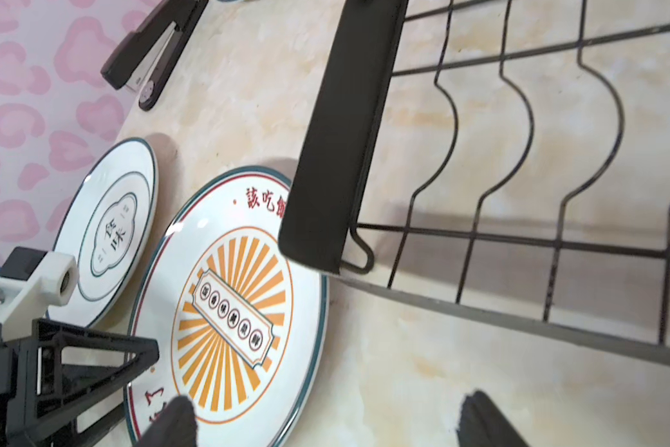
Q: How far is the white plate @ (x=230, y=306) laterally from where the fingertips are? Roughly is fine.
A: Left by 6 cm.
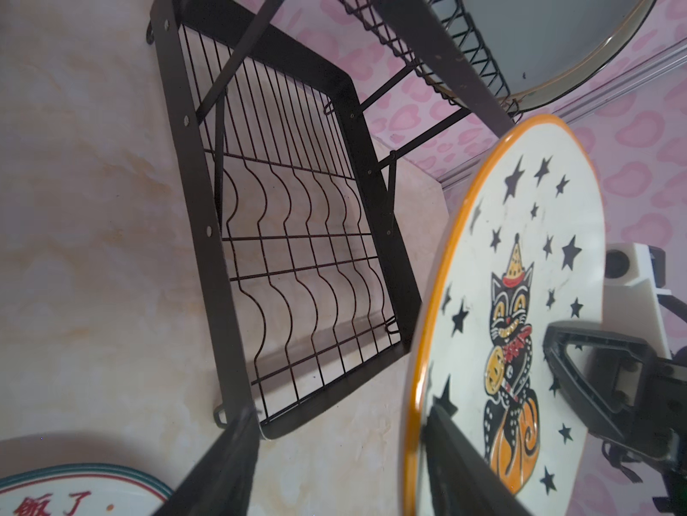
Q: How far is the star-and-cat plate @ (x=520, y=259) laterally from where the fingertips are? Roughly is fine.
A: Right by 9 cm.
